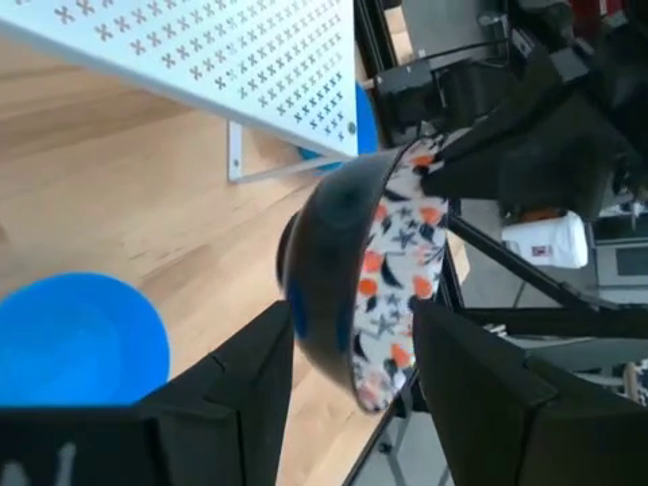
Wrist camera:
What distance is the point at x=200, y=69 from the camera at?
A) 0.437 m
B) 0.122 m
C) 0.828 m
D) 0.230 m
D
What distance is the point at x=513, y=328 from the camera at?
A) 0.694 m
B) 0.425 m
A
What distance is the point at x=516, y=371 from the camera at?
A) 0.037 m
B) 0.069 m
B
